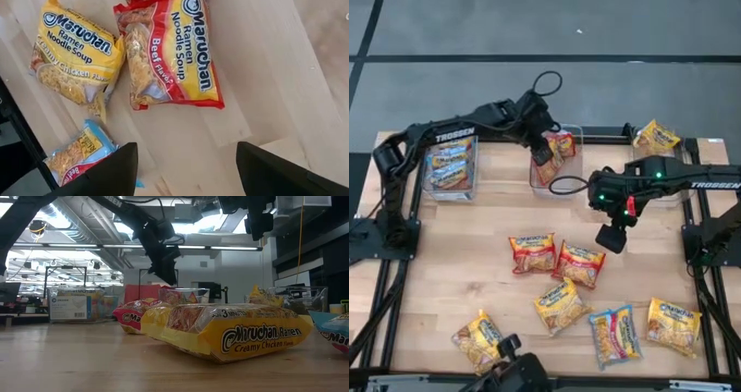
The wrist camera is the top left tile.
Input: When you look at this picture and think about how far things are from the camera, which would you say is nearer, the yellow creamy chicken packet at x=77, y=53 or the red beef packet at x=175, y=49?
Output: red beef packet
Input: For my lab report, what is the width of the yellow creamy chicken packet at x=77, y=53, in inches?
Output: 4.6
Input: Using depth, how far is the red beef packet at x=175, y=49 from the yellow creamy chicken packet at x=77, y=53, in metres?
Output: 0.122
